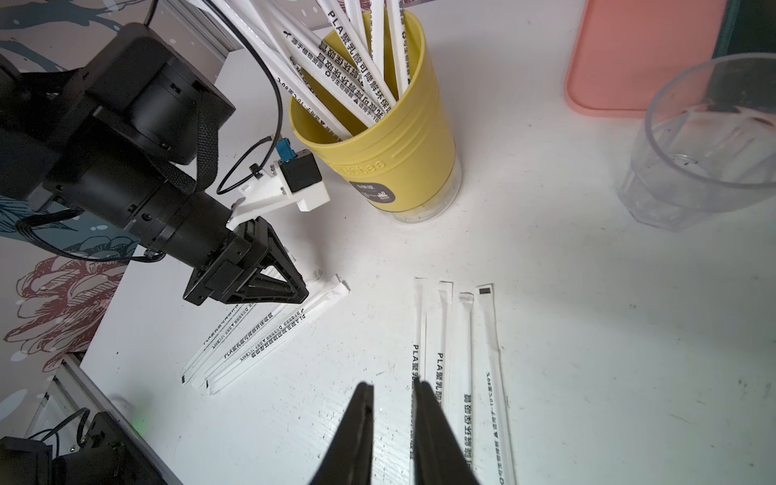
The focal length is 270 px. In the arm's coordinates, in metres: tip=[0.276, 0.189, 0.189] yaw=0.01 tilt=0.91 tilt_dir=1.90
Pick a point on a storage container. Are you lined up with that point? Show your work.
Storage container: pixel (390, 155)
Spot straight below the gripper: (466, 372)
Offset right in the picture ≈ -0.022 m
Offset up in the picture ≈ 0.139 m
Picture right, in the arm's axes = (cos(yaw), sin(yaw)) = (cos(0.01), sin(0.01)) = (1.000, 0.010)
Picture up, in the arm's axes = (-sin(yaw), cos(yaw)) = (-0.010, 1.000)
Move = offset right × picture right + offset up × picture up = -0.022 × (1.000, 0.010) + 0.139 × (-0.010, 1.000) = (-0.023, 0.139) m
Goal = tip + move = (0.276, 0.189) + (-0.023, 0.139) = (0.253, 0.328) m
Distance to move = √((-0.023)² + 0.139²) = 0.141 m
Lined up (within 0.02 m)? 0.141 ≥ 0.02, so no
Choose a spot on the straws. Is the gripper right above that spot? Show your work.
Straws: pixel (361, 67)
Spot straight below the gripper: (466, 372)
Offset right in the picture ≈ -0.041 m
Offset up in the picture ≈ 0.215 m
Picture right, in the arm's axes = (cos(yaw), sin(yaw)) = (cos(0.01), sin(0.01)) = (1.000, 0.010)
Picture up, in the arm's axes = (-sin(yaw), cos(yaw)) = (-0.010, 1.000)
Move = offset right × picture right + offset up × picture up = -0.041 × (1.000, 0.010) + 0.215 × (-0.010, 1.000) = (-0.043, 0.215) m
Goal = tip + move = (0.276, 0.189) + (-0.043, 0.215) = (0.233, 0.404) m
Distance to move = √((-0.043)² + 0.215²) = 0.219 m
Lined up (within 0.02 m)? 0.219 ≥ 0.02, so no
